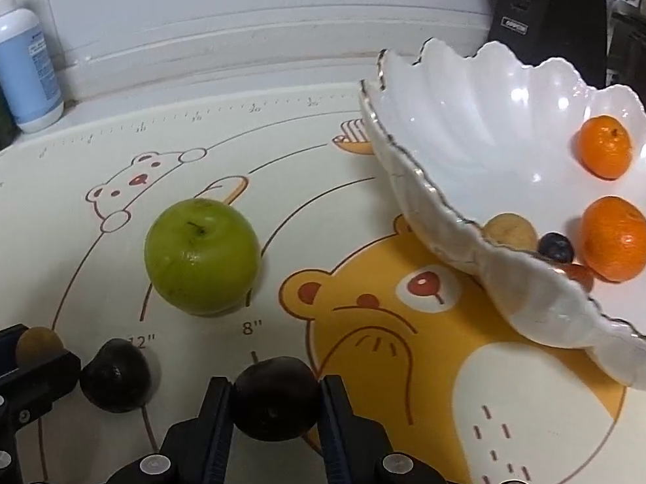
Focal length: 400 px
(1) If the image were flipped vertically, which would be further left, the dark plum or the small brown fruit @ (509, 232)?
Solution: the dark plum
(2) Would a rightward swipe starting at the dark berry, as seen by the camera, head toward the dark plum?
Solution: no
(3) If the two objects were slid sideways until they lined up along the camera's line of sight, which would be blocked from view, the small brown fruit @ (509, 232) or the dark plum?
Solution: the small brown fruit
